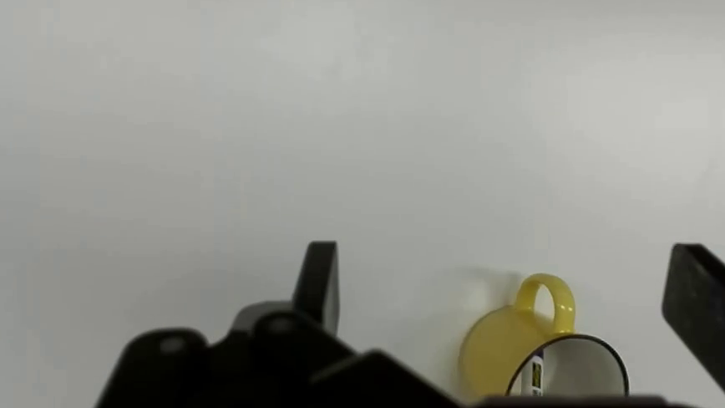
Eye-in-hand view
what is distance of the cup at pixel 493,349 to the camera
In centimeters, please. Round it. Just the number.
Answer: 43
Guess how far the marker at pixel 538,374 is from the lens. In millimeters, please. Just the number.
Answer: 434
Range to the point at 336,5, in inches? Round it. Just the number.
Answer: 17
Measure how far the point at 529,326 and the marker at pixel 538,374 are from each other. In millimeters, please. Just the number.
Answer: 35
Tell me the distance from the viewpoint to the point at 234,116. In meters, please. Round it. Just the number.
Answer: 0.41
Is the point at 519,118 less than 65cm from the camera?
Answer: yes
